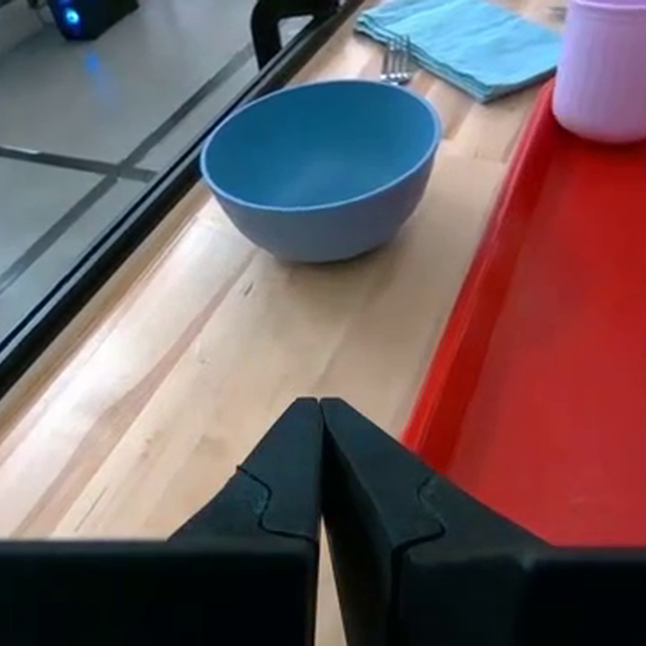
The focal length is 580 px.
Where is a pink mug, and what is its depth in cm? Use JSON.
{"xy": [636, 42], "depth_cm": 35.6}
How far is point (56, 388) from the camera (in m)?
0.37
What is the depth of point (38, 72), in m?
3.29
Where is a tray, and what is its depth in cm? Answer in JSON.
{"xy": [628, 415], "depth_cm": 28.1}
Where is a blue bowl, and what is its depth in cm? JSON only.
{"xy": [316, 158], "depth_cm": 43.7}
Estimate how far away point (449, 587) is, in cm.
4.9
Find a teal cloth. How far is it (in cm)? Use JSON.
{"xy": [480, 47], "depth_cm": 55.0}
